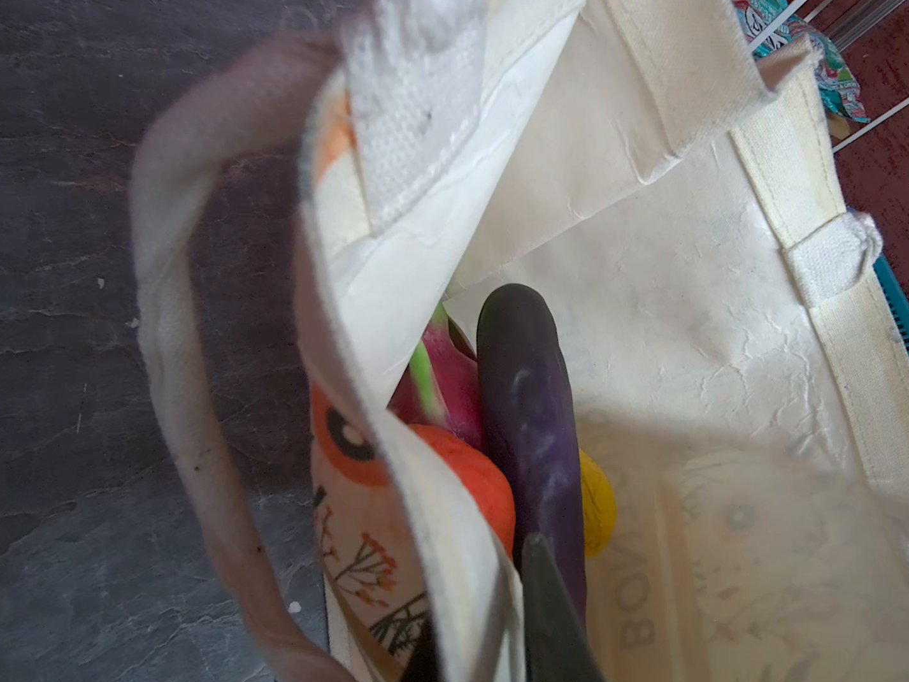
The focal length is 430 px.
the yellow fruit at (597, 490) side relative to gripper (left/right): right
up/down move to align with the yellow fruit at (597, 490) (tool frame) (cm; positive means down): 10.9
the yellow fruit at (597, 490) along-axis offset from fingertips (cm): 11.8
